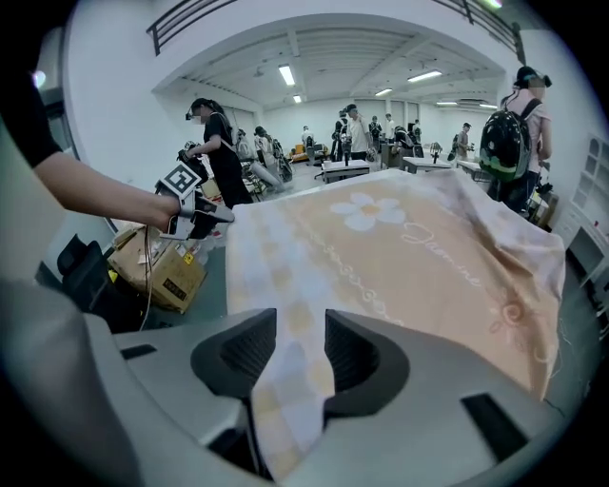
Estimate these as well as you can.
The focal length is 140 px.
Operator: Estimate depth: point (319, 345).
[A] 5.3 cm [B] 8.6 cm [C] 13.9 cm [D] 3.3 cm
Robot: [C]
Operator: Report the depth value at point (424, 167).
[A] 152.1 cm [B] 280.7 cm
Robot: [A]
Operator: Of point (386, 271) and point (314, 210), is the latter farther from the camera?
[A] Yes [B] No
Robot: [A]
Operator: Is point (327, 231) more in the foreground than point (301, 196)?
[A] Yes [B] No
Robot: [A]
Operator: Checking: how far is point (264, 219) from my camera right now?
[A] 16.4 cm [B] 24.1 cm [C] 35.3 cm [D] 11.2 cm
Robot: [C]
